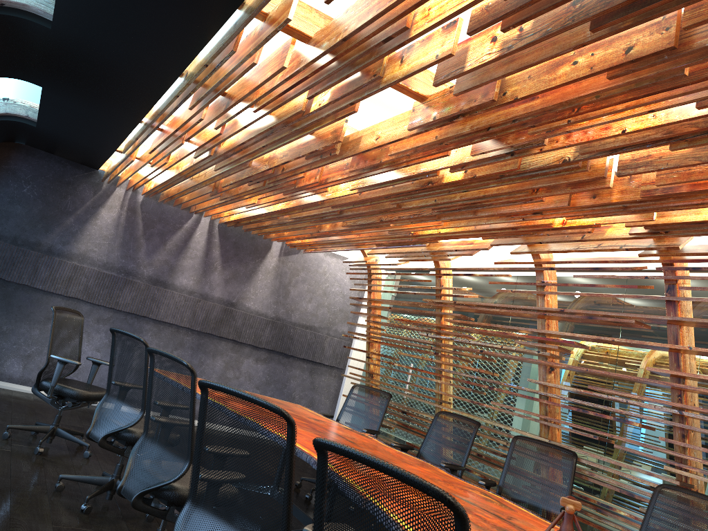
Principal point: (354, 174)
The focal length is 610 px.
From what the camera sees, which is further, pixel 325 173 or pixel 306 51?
pixel 325 173

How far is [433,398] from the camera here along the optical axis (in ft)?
22.8

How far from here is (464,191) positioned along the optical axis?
4790 millimetres

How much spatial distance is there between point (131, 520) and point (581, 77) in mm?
4222

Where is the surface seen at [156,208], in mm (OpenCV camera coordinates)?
(-2942, 505, 9036)

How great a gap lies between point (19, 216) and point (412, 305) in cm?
537

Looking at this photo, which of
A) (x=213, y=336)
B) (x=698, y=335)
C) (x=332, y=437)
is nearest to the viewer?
(x=332, y=437)

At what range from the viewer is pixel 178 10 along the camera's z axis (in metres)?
3.41

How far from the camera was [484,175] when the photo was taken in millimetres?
4285

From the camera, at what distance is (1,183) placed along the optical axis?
319 inches

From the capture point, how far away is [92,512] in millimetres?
4265

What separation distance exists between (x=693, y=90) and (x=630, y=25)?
561 millimetres

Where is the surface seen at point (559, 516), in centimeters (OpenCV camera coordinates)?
(115, 192, 340)

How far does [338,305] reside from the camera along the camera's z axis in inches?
404

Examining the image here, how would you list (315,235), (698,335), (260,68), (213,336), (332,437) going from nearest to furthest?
1. (260,68)
2. (332,437)
3. (698,335)
4. (315,235)
5. (213,336)

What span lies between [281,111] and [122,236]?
17.5 feet

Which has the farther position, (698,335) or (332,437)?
(698,335)

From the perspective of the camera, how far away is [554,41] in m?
2.69

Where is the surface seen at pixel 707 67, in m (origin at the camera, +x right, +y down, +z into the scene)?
(1.48, -0.45, 2.53)

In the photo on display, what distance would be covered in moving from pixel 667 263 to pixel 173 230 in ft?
22.2

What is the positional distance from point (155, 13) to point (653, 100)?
271cm

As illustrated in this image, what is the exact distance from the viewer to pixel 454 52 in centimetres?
288

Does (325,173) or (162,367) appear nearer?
(162,367)
